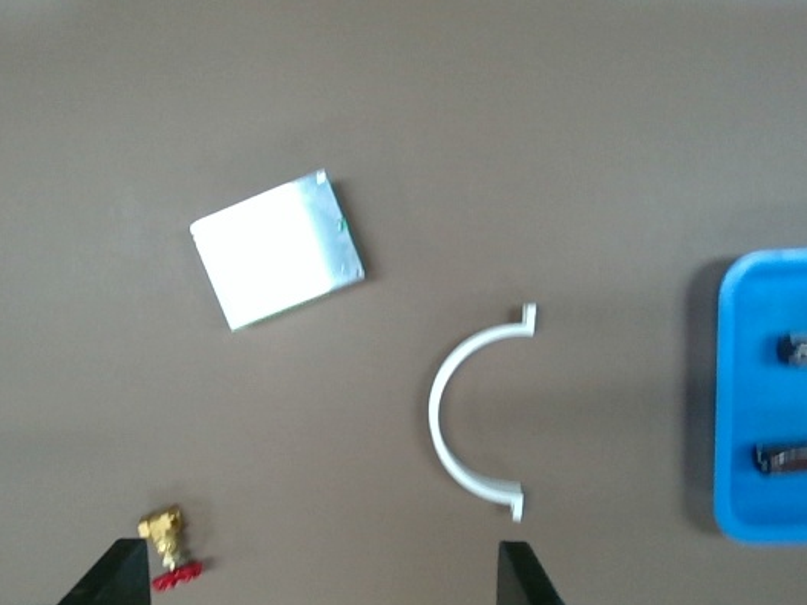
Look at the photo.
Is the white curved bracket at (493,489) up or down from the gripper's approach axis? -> It's down in the gripper's frame.
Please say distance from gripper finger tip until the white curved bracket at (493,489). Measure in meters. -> 0.420 meters from the fingertips.
